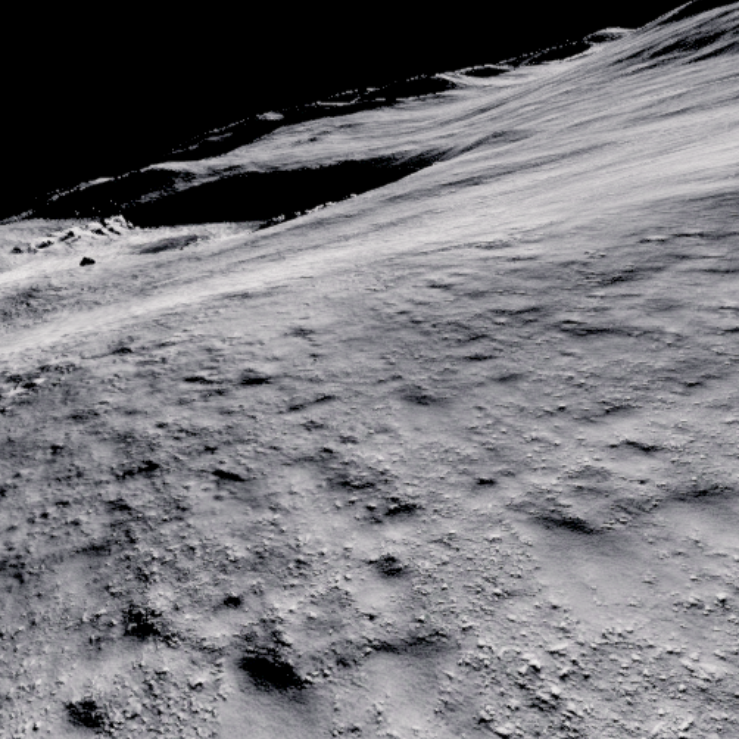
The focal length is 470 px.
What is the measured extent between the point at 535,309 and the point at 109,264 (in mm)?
72931

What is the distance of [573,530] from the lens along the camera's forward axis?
631 cm

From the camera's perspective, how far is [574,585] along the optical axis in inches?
221

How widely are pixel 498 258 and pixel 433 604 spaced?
1376 centimetres

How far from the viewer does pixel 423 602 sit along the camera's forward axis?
5.83 m

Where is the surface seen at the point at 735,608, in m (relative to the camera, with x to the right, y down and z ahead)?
(3.67, 2.42, 5.03)

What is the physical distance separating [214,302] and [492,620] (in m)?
20.7

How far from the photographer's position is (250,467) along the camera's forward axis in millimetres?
9101

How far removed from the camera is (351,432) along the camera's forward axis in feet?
31.0

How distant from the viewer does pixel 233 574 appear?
688 cm

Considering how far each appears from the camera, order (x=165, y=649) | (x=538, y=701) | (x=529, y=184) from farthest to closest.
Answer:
(x=529, y=184) → (x=165, y=649) → (x=538, y=701)

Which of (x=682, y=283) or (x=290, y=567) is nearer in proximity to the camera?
(x=290, y=567)

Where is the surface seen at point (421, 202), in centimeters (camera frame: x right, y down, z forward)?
(510, -1692, 4819)

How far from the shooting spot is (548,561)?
19.6 ft

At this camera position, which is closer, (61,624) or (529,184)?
(61,624)

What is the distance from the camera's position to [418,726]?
464 cm

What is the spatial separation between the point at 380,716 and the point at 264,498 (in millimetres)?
4155

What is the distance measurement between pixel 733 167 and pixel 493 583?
881 inches

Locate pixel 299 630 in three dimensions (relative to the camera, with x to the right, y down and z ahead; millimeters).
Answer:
(-894, 3268, 5843)

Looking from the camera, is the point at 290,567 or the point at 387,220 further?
the point at 387,220

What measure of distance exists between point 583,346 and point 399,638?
733cm

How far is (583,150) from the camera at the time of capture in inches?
1957

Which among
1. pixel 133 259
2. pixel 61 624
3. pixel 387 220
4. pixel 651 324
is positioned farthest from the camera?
pixel 133 259
